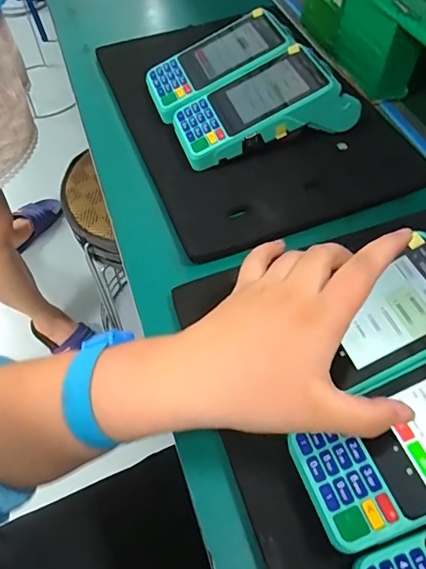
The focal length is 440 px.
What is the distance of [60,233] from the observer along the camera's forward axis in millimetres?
1397

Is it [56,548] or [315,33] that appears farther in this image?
[315,33]

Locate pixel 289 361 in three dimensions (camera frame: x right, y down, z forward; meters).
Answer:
(0.039, 0.039, 0.226)

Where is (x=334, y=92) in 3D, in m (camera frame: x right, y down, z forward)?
(0.110, -0.173, 0.399)

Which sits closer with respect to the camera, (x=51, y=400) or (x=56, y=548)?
(x=51, y=400)

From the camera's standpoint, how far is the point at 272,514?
0.257m

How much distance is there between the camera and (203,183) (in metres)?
0.421

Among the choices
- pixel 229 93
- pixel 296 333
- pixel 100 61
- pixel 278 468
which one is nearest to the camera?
pixel 296 333

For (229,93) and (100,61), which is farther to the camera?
(100,61)

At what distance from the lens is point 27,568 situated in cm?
40.7

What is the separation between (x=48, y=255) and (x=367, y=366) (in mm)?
1261

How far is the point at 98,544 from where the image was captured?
1.412 feet

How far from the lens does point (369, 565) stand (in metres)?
0.231

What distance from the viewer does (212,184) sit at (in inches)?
16.49

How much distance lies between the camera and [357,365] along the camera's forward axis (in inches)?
10.83

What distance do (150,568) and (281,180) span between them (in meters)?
0.390

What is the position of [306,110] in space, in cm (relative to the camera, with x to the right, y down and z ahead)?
(8.5, -15.8, 40.3)

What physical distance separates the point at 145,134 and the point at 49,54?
2013 millimetres

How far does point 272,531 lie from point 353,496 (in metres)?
0.052

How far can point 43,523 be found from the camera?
44.5 centimetres

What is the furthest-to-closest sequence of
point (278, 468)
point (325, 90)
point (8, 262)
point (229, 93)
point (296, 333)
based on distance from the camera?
point (8, 262) > point (229, 93) > point (325, 90) > point (278, 468) > point (296, 333)

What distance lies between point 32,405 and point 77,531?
228 mm

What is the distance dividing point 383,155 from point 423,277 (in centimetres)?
19.1
